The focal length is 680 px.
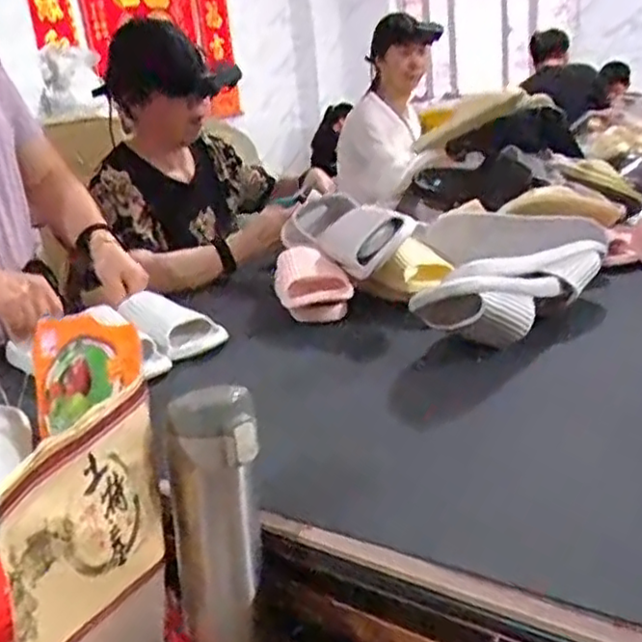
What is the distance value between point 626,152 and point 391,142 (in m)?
0.688

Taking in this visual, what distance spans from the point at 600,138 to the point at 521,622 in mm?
1977

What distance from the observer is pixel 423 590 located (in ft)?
1.534

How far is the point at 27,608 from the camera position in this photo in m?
0.368

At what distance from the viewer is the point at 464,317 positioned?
800 millimetres

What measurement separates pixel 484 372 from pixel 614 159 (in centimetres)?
147.5

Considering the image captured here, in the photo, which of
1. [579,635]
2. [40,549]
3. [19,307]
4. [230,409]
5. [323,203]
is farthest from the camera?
[323,203]

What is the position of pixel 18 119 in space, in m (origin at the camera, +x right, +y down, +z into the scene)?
(-0.460, -0.308, 1.040)

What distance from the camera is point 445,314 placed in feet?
2.645

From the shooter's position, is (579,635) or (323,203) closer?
(579,635)

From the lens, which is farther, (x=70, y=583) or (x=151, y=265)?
(x=151, y=265)

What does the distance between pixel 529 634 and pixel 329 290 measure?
22.23 inches

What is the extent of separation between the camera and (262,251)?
1197 mm

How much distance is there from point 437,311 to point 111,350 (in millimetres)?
383

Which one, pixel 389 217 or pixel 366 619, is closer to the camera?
pixel 366 619

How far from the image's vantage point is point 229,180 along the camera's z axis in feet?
5.016

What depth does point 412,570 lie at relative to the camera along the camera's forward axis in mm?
476

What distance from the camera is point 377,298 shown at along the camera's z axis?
1008 millimetres

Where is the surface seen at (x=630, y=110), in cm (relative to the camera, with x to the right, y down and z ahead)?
(90.0, -61.2, 198.3)

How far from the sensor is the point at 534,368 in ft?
2.954

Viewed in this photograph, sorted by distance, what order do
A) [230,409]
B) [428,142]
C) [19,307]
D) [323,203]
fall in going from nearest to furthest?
[230,409] < [19,307] < [323,203] < [428,142]

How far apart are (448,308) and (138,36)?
79.6 cm

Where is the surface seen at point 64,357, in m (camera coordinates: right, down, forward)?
(-0.245, 0.034, 0.651)
